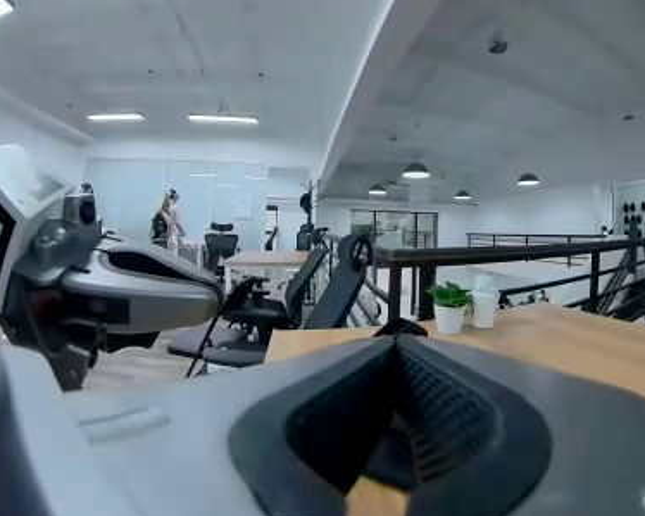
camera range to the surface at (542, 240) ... 488 cm
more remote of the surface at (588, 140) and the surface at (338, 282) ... The surface at (588, 140)
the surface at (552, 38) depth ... 171 cm
